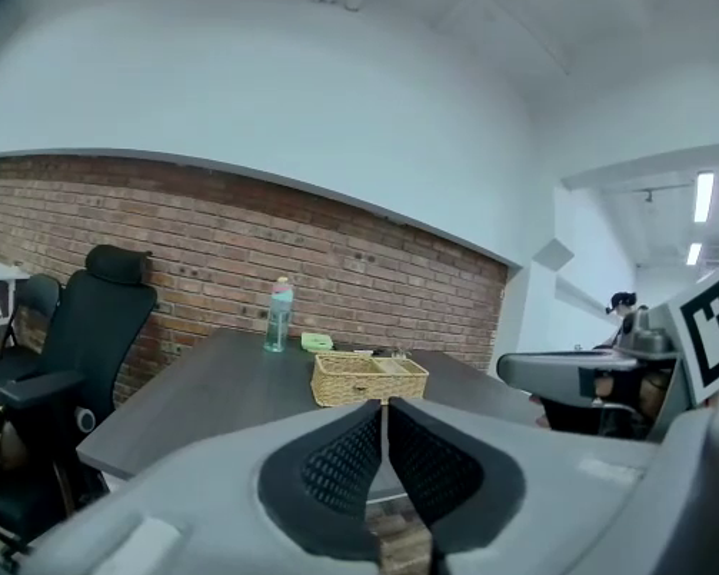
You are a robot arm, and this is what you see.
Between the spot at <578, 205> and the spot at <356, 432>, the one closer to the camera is the spot at <356, 432>.
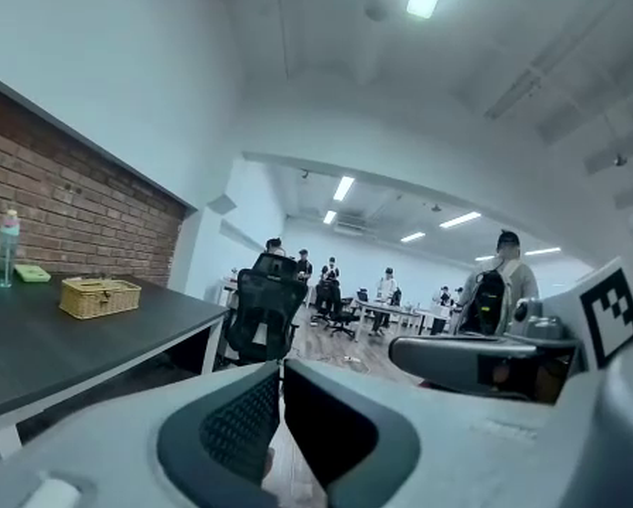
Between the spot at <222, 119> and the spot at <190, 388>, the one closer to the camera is the spot at <190, 388>.
